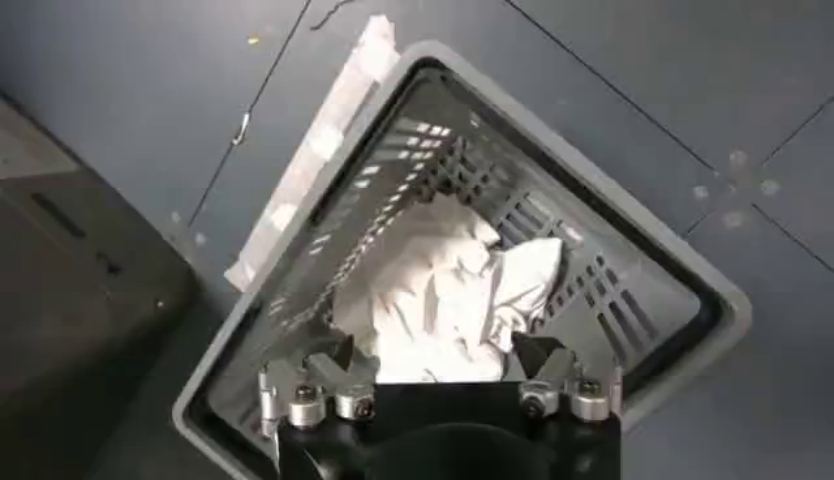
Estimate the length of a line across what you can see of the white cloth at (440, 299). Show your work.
Actual span: about 21.7 cm
Edge pixels: (355, 267), (523, 331)
Span in the image = sqrt((523 - 355)^2 + (331 - 267)^2) = 180 px
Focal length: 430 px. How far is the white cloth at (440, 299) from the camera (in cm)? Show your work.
Depth = focal length * actual span / span in the image = 430 * 21.7 / 180 = 51.8 cm
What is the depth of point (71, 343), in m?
0.48
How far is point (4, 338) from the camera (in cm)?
42.7
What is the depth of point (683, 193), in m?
0.48
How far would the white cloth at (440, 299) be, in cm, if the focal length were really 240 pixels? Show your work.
Depth = focal length * actual span / span in the image = 240 * 21.7 / 180 = 28.9 cm
